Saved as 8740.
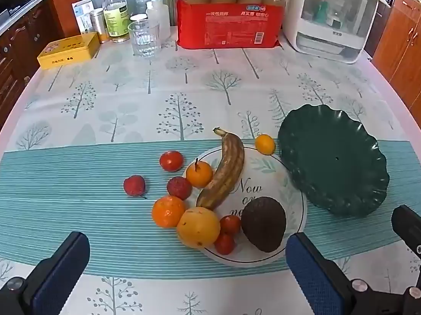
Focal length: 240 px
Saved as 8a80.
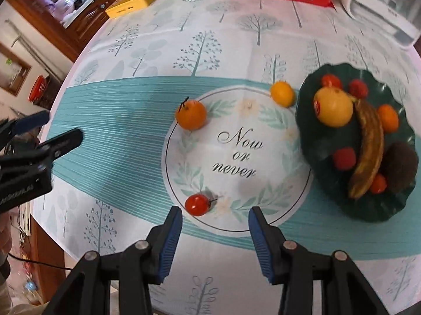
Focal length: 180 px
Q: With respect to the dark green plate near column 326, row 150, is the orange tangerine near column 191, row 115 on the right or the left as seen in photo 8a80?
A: left
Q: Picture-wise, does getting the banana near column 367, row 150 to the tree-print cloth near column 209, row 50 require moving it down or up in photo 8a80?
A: up
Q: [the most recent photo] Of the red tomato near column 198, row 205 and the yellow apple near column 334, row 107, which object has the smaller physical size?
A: the red tomato
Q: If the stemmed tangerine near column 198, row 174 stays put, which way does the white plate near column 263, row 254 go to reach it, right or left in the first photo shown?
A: left
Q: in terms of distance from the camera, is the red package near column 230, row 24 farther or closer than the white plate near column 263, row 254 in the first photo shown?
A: farther
